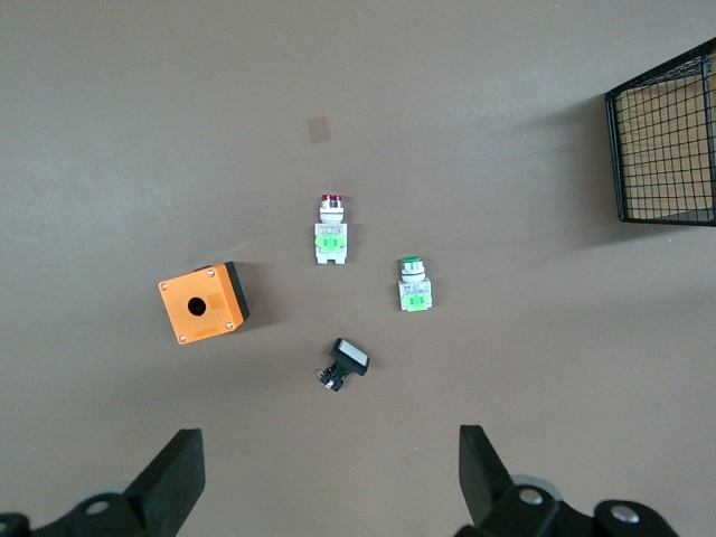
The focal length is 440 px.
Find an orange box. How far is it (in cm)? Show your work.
Pixel: (205, 302)
Edge pixels: (194, 271), (216, 335)
Size in the image = sqrt((216 - 194)^2 + (335 - 271)^2) = 68 px
Actual size ≈ 7.6 cm
Depth = focal length * actual size / size in the image = 440 * 7.6 / 68 = 49.2 cm
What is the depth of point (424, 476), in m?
0.589
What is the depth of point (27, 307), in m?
0.562
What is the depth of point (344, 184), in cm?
53.2
